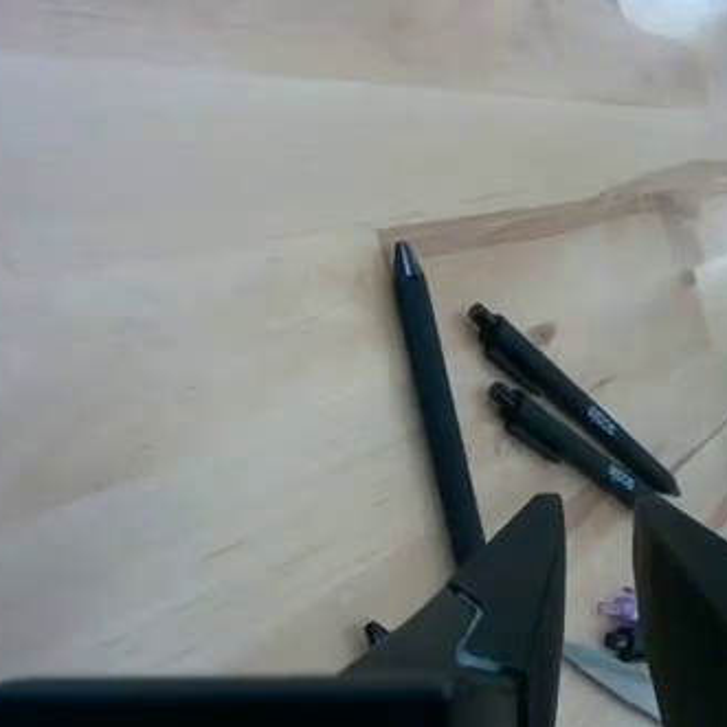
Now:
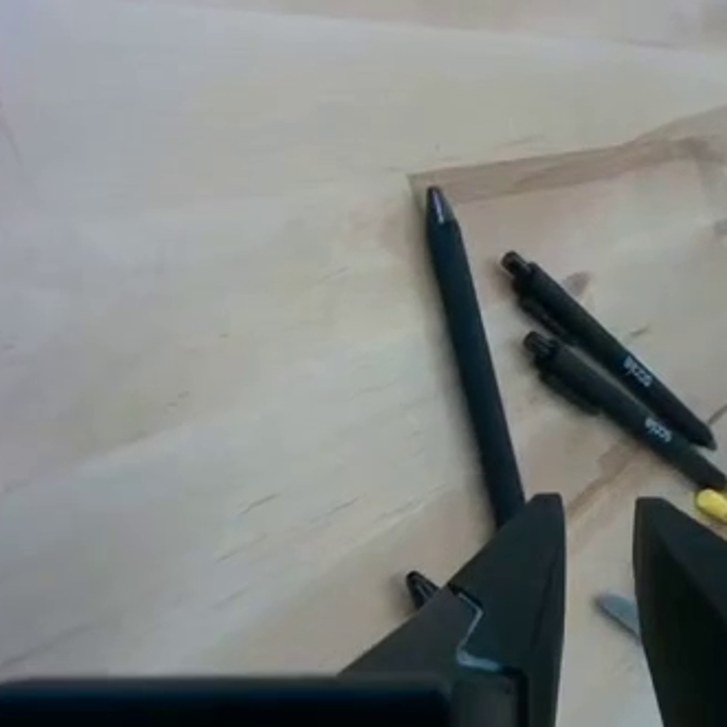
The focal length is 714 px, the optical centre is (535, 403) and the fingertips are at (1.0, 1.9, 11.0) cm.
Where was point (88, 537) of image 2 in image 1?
[45, 587]
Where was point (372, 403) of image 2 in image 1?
[335, 452]
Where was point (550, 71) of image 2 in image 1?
[520, 129]
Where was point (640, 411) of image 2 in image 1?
[603, 459]
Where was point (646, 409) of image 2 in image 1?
[610, 457]
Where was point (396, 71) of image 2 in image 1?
[368, 130]
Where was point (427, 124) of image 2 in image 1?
[397, 180]
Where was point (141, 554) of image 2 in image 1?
[98, 604]
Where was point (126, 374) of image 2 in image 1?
[90, 426]
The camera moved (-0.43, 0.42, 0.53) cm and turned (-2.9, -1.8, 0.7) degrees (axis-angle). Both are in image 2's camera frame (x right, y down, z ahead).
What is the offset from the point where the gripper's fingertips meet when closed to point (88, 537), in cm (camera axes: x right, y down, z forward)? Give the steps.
In image 1: (45, 587)
Lens distortion: small, but the shift is too small to rely on once the turn is undone
Depth by eye ≈ 13.4 cm
Right of the camera = (x - centre x) · depth / focal length = (88 - 535) · 13.4 / 714 = -8.4 cm
Down from the camera = (y - centre y) · depth / focal length = (537 - 403) · 13.4 / 714 = 2.5 cm
Offset = (right, down, depth) - fingertips = (-8.4, 2.5, 13.4) - (1.0, 1.9, 11.0) = (-9.4, 0.6, 2.4) cm
Between the fingers? no
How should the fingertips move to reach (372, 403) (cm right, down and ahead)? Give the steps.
In image 1: (335, 452)
Lens distortion: small
With the camera's turn undone = (335, 452) rotated by (2.9, 1.8, -0.7) degrees = (360, 418)
Disparity in y = 418 - 403 = 15 px
Pixels from centre = 418 - 403 = 15 px
Depth = (focal length · move down - pixels from centre · move ahead) / disparity = (714 · 0.42 - 15 · 0.53) / 15 = (299.88 - 7.95) / 15 = 291.93 / 15 = 19.5 cm
Right of the camera = (x - centre x) · depth / focal length = (372 - 535) · 19.5 / 714 = -4.5 cm
Down from the camera = (y - centre y) · depth / focal length = (403 - 403) · 19.5 / 714 = 0.0 cm
Offset = (right, down, depth) - fingertips = (-4.5, 0.0, 19.5) - (1.0, 1.9, 11.0) = (-5.5, -1.9, 8.5) cm
Between the fingers? no
